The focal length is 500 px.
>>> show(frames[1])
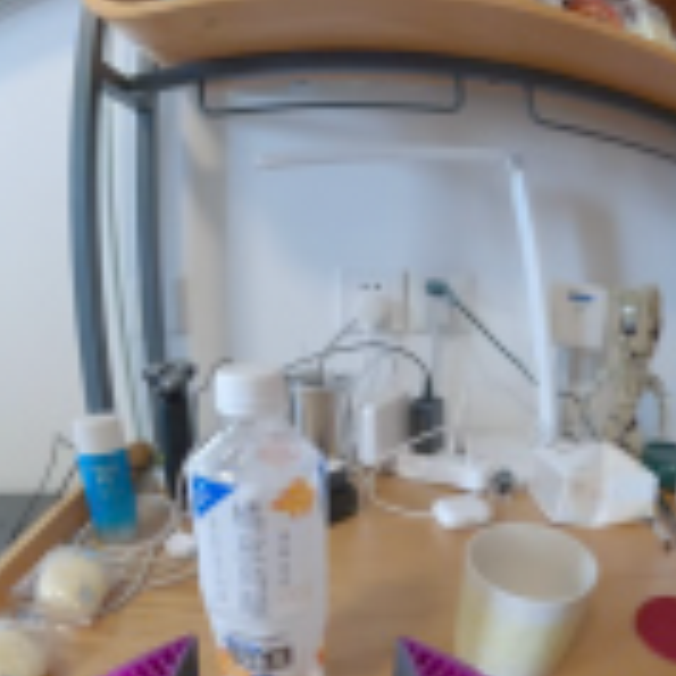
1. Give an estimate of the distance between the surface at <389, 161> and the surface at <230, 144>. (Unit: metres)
0.214 metres.
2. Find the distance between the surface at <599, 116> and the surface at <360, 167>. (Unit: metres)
0.382 metres.
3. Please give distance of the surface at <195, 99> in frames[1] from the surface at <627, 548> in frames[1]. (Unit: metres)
0.778 metres.
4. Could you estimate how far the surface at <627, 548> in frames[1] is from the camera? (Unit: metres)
0.432 metres.
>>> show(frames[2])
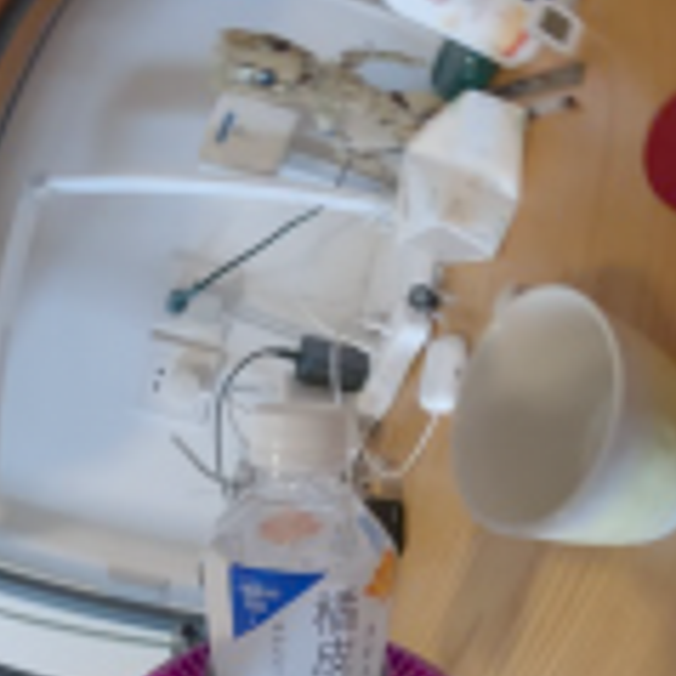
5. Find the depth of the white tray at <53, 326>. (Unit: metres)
0.483 metres.
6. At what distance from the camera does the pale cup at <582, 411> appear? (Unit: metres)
0.209 metres.
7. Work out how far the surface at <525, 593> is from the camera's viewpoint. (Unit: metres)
0.228 metres.
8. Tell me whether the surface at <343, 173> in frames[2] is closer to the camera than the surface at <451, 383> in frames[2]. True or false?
False.
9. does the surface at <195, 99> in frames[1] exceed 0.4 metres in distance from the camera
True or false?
True.
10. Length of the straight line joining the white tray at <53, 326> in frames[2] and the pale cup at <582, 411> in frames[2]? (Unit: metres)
0.506 metres.
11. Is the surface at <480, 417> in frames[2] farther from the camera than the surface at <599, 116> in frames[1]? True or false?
False.
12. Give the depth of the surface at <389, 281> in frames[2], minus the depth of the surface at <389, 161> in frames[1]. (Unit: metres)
-0.143 metres.
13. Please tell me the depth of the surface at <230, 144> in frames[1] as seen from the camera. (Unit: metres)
0.641 metres.
